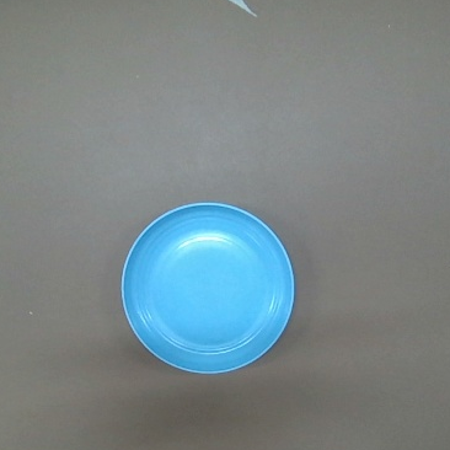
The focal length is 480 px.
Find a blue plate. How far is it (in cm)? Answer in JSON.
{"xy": [209, 282], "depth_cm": 55.9}
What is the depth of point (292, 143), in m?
0.543
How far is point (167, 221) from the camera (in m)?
0.539
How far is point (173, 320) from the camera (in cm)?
56.4
